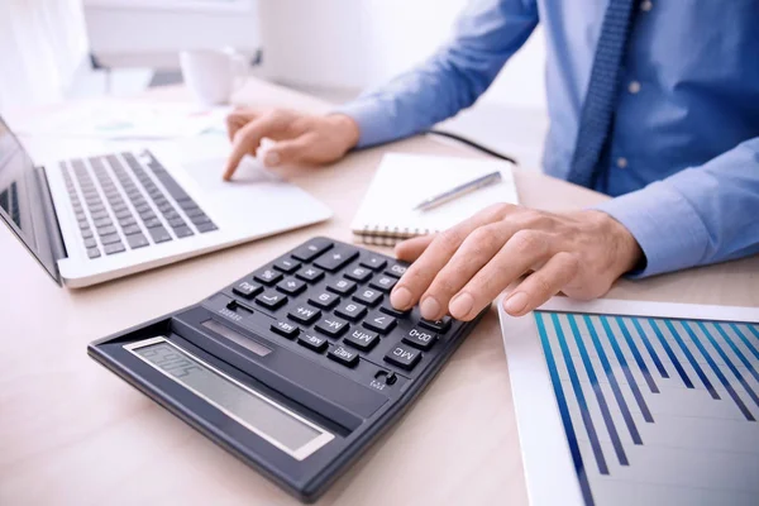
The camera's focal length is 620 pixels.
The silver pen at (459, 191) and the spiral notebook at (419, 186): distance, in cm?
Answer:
3.4 cm
